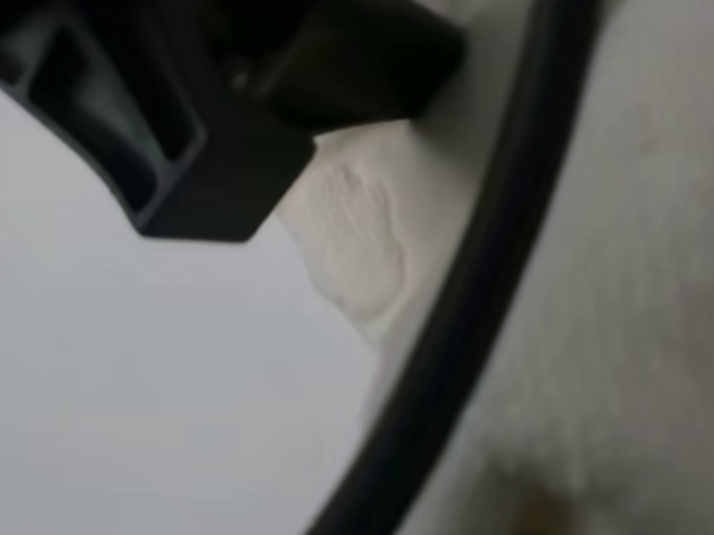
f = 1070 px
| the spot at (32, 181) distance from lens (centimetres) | 31.0 |
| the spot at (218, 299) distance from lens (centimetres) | 25.4 |
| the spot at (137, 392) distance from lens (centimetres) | 27.8 |
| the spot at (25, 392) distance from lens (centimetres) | 31.7 |
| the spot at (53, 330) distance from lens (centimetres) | 30.6 |
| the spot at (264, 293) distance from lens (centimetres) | 24.2 |
